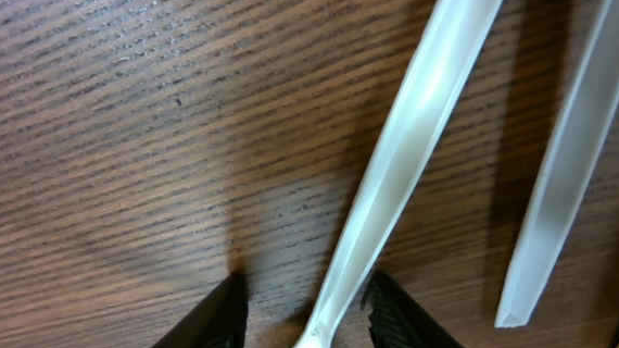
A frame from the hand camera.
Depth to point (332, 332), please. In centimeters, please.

10.3cm

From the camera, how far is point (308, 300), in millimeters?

101mm

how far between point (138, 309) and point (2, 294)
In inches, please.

1.5in

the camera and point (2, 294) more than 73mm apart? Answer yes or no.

yes

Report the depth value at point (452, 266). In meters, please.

0.093m

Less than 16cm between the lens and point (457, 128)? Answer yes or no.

yes

